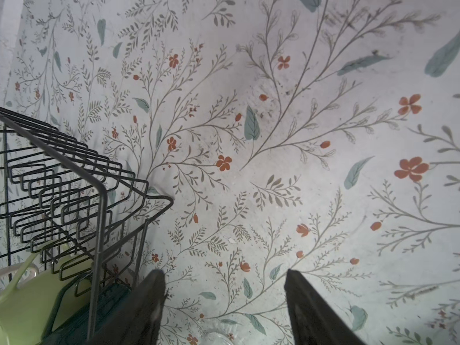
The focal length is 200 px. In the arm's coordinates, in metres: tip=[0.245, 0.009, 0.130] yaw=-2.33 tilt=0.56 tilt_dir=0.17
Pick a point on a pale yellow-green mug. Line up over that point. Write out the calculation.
Pale yellow-green mug: at (24, 305)
Spot straight below the gripper: (276, 205)
Offset right in the image ≈ -0.282 m
Offset up in the image ≈ -0.127 m
Image right, in the arm's axes = (cos(yaw), sin(yaw)) = (cos(-2.33), sin(-2.33)) = (-0.688, -0.725)
Image up, in the arm's axes = (-sin(yaw), cos(yaw)) = (0.725, -0.688)
Move = offset right × image right + offset up × image up = -0.282 × (-0.688, -0.725) + (-0.127) × (0.725, -0.688) = (0.102, 0.292) m
Target = tip + move = (0.245, 0.009) + (0.102, 0.292) = (0.347, 0.301) m
Length of the move = √(0.102² + 0.292²) = 0.309 m
Lined up already (within 0.02 m)? 0.309 ≥ 0.02, so no
